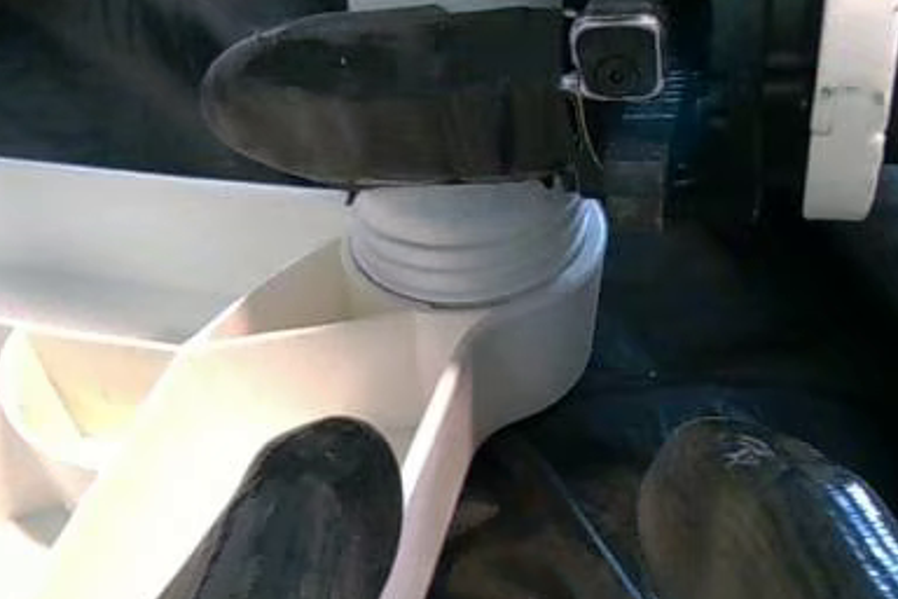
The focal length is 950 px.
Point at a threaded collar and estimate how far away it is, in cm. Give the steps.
Pixel: (471, 263)
Opposite edges: (350, 251), (581, 240)
Apparent size = sqrt((581 - 350)**2 + (251 - 240)**2) = 231 px
Actual size ~ 4.7 cm
Depth = focal length * actual size / apparent size = 950 * 4.7 / 231 = 19.3 cm
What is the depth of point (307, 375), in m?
0.18
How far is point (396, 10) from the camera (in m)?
0.14
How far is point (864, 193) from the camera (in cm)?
13.4
